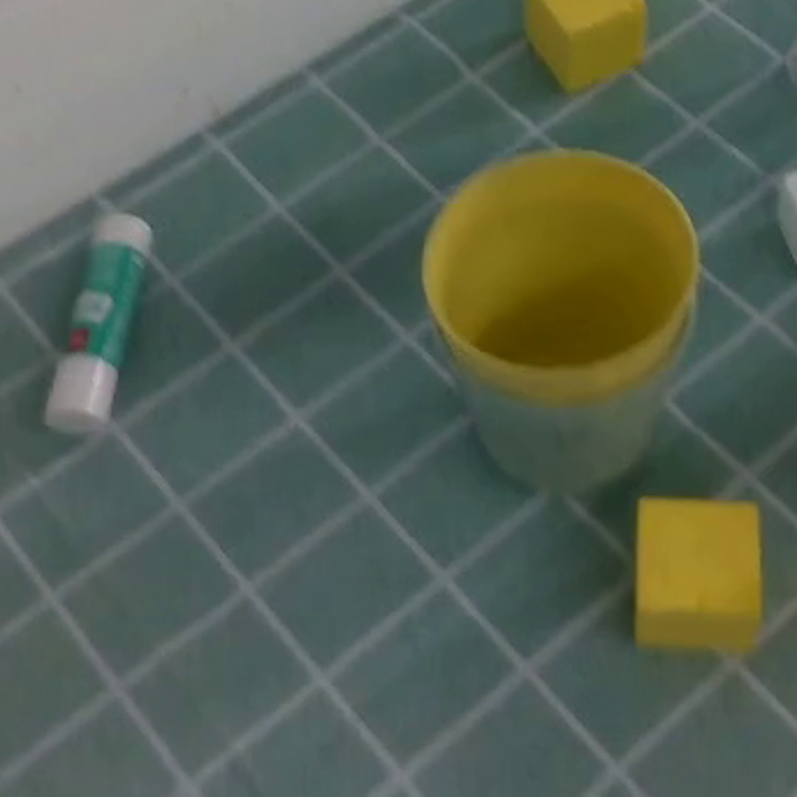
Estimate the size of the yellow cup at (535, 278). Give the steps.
Physical size ≈ 7.6 cm
Opposite edges: (425, 278), (696, 278)
Size in the image = 696 - 425 = 271 px
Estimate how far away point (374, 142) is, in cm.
56.7
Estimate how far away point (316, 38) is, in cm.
58.8
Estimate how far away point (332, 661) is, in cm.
44.1
